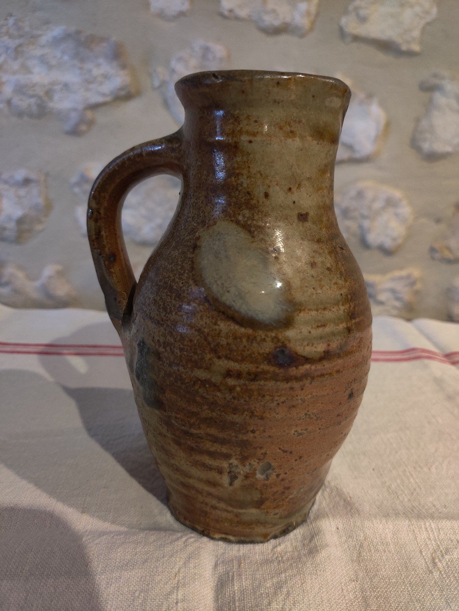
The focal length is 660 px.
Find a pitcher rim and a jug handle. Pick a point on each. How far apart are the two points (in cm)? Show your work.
Pitcher rim: at (254, 76), depth: about 30.7 cm
Jug handle: at (110, 217), depth: about 36.9 cm
Difference across the image: about 9.6 cm
Depth difference = 36.9 - 30.7 = 6.2 cm
Straight-line distance = sqrt(difference across the image^2 + depth difference^2) = sqrt(9.6^2 + 6.2^2) = 11.4 cm
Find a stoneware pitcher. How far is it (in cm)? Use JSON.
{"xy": [241, 301], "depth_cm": 31.2}
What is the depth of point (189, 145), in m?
0.336
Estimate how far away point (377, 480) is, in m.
0.433
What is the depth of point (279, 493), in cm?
35.3
